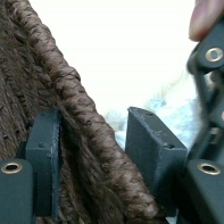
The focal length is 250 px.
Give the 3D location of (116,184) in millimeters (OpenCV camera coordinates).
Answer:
(1, 23, 78)

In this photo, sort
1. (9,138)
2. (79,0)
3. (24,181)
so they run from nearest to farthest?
(24,181) < (9,138) < (79,0)

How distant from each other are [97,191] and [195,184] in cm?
3.7

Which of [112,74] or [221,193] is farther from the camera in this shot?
[112,74]

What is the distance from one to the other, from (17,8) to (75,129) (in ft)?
0.241

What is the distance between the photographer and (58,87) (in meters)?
0.092

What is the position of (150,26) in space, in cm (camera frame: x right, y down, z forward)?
(4.2, -9.7, 29.1)

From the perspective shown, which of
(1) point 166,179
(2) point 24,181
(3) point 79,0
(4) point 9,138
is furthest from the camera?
(3) point 79,0

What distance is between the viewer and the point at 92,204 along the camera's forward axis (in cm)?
11.0

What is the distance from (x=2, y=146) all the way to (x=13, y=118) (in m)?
0.026

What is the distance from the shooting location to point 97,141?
8.3 centimetres

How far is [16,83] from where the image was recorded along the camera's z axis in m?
0.193

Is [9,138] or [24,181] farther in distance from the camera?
[9,138]

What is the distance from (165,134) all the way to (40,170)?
0.142 feet

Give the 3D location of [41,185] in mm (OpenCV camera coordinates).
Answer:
(-22, 23, 75)

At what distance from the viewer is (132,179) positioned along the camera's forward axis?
0.078 metres

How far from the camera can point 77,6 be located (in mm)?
284

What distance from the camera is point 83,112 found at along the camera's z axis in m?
0.089

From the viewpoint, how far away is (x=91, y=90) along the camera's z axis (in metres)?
0.230

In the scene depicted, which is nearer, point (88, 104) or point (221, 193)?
point (221, 193)

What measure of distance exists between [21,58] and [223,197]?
0.134 m

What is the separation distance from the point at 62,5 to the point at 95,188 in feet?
0.807

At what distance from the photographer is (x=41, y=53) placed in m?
0.100
